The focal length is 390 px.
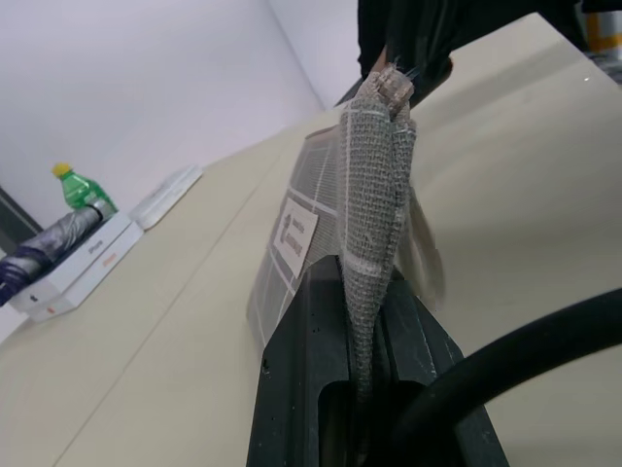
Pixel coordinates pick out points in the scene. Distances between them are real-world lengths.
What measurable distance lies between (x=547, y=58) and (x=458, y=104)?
9.2 cm

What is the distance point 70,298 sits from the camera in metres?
0.486

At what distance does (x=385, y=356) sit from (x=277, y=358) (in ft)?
0.057

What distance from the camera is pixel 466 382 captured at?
5.4 centimetres

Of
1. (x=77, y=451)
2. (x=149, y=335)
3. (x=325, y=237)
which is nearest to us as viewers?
(x=325, y=237)

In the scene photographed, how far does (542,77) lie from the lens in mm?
346

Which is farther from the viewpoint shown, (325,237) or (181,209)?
(181,209)

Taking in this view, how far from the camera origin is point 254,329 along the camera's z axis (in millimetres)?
242

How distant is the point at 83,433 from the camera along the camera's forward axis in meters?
0.261

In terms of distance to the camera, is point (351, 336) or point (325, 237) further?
point (325, 237)

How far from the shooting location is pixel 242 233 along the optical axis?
40.9cm

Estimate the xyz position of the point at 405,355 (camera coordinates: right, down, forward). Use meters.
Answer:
(0.015, 0.019, 0.060)

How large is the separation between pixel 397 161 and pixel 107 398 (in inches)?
11.76

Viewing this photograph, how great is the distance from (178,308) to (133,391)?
8.3 centimetres

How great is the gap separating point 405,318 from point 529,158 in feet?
0.791

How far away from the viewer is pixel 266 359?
6.4 centimetres

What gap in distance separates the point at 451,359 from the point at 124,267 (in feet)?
1.820

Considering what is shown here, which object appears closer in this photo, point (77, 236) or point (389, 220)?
point (389, 220)

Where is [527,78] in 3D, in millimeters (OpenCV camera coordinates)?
(206, -148, 360)

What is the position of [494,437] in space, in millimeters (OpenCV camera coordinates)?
(27, 30, 56)

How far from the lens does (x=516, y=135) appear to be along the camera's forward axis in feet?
0.944

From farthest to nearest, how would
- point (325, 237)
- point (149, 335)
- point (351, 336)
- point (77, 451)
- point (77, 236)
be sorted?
1. point (77, 236)
2. point (149, 335)
3. point (77, 451)
4. point (325, 237)
5. point (351, 336)

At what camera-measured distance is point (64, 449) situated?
10.14 inches
